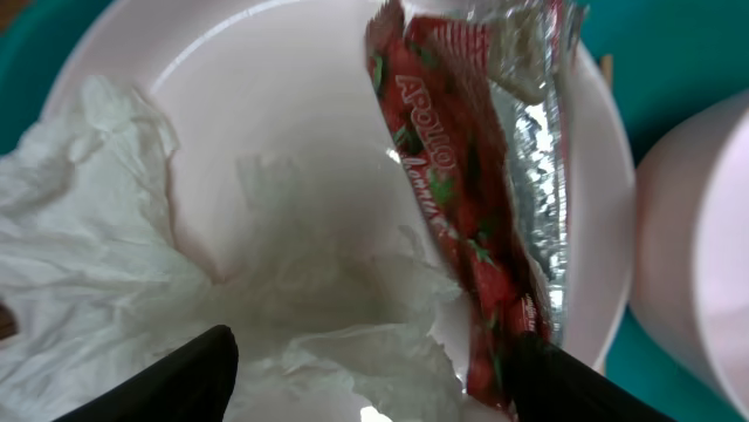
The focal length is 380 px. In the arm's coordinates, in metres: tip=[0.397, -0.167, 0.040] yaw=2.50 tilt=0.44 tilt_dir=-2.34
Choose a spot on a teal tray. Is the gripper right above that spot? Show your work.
Teal tray: at (674, 40)
Where the gripper would land: (366, 304)
Gap right in the picture ≈ 0.116 m
Gap up in the picture ≈ 0.099 m
Picture right, in the arm's axes = (cos(yaw), sin(yaw)) = (cos(2.50), sin(2.50)) = (-0.801, 0.598)
Picture up, in the arm's axes = (-sin(yaw), cos(yaw)) = (-0.598, -0.801)
Move = gap right × picture right + gap up × picture up = 0.116 × (-0.801, 0.598) + 0.099 × (-0.598, -0.801) = (-0.152, -0.010) m
New position = tip + move = (0.397, -0.167) + (-0.152, -0.010) = (0.245, -0.177) m
Length of the move = √((-0.152)² + (-0.010)²) = 0.152 m
Lined up (within 0.02 m)? 0.152 ≥ 0.02, so no
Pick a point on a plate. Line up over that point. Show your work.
Plate: at (246, 66)
Where the gripper would land: (366, 304)
Gap right in the picture ≈ -0.042 m
Gap up in the picture ≈ 0.082 m
Picture right, in the arm's axes = (cos(yaw), sin(yaw)) = (cos(2.50), sin(2.50)) = (-0.801, 0.598)
Picture up, in the arm's axes = (-sin(yaw), cos(yaw)) = (-0.598, -0.801)
Move = gap right × picture right + gap up × picture up = -0.042 × (-0.801, 0.598) + 0.082 × (-0.598, -0.801) = (-0.015, -0.091) m
New position = tip + move = (0.397, -0.167) + (-0.015, -0.091) = (0.382, -0.258) m
Length of the move = √((-0.015)² + (-0.091)²) = 0.092 m
Lined up to begin with (within 0.02 m)? 0.092 ≥ 0.02, so no
